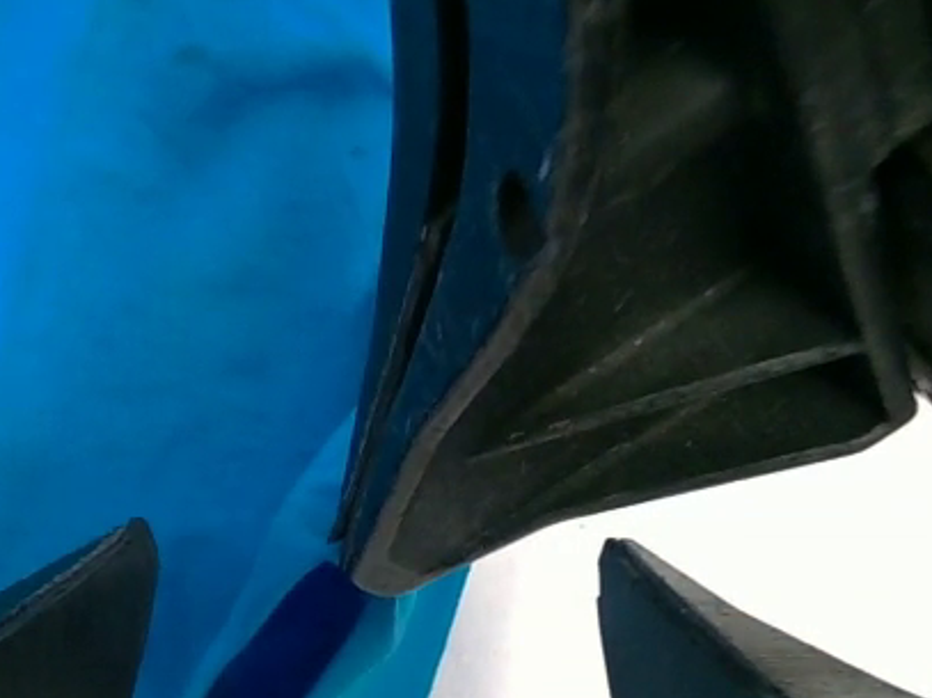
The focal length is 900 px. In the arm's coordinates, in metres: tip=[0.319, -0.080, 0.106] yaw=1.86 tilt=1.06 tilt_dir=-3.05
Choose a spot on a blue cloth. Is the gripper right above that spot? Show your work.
Blue cloth: pixel (35, 159)
Where the gripper would land: (375, 556)
Error right in the image ~ -0.066 m
Error up in the image ~ 0.104 m
Image right, in the arm's axes = (cos(yaw), sin(yaw)) = (cos(1.86), sin(1.86)) = (-0.285, 0.958)
Image up, in the arm's axes = (-sin(yaw), cos(yaw)) = (-0.958, -0.285)
Move = error right * image right + error up * image up = -0.066 * (-0.285, 0.958) + 0.104 * (-0.958, -0.285) = (-0.081, -0.093) m
New position = tip + move = (0.319, -0.080) + (-0.081, -0.093) = (0.238, -0.173) m
Distance to move = sqrt((-0.081)**2 + (-0.093)**2) = 0.123 m
Lined up (within 0.02 m)? 0.123 >= 0.02, so no
